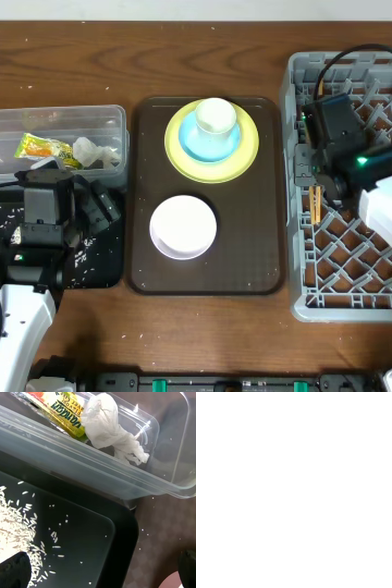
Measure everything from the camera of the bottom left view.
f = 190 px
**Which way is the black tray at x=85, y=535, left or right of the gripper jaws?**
That's left.

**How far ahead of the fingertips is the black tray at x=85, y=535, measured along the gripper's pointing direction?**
9.8 cm forward.

